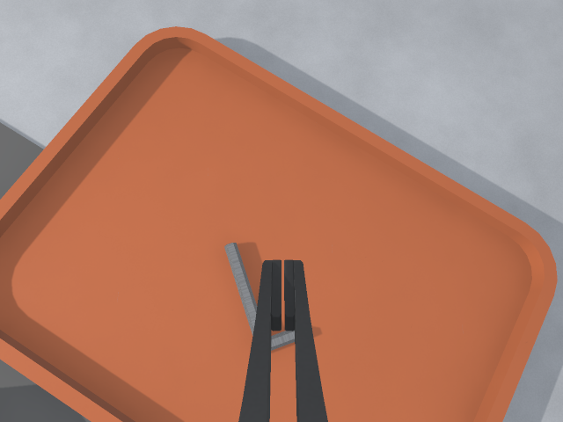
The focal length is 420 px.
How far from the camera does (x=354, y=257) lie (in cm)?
22.1

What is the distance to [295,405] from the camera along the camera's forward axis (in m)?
0.200

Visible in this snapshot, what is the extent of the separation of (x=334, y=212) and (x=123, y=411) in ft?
0.458

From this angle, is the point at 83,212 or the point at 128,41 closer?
the point at 83,212

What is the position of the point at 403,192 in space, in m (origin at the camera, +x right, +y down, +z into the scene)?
(0.067, -0.010, 0.232)

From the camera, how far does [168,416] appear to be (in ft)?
0.637

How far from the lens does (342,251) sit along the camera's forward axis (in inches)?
8.70

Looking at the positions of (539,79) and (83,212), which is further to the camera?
(539,79)

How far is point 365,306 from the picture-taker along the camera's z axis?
214 mm

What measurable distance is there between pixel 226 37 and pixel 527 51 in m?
0.190

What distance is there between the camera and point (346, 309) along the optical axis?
0.699 ft

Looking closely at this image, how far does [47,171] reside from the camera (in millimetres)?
214

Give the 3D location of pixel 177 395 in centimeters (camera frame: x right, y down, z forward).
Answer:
(-4.9, 8.6, 19.7)

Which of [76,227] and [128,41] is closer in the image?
[76,227]

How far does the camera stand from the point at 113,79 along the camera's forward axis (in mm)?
226

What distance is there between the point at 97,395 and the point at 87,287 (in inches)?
1.96

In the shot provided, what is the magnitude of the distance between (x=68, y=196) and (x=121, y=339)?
0.257 feet
